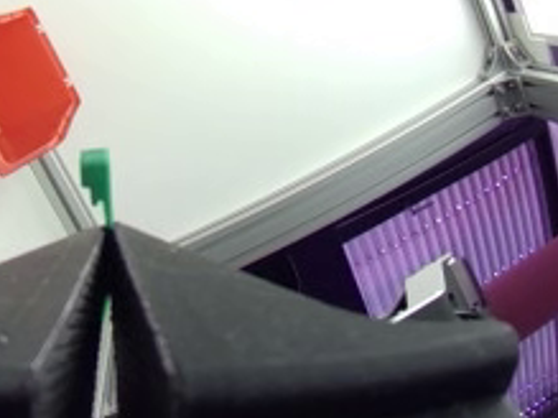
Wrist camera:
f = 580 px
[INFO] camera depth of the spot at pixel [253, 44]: 84 cm
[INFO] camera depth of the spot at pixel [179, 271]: 8 cm
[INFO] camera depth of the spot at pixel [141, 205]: 89 cm
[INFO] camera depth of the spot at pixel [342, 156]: 93 cm
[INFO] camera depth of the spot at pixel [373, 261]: 302 cm
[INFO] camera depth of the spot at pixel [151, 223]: 90 cm
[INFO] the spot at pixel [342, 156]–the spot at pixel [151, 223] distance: 32 cm
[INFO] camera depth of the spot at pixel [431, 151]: 94 cm
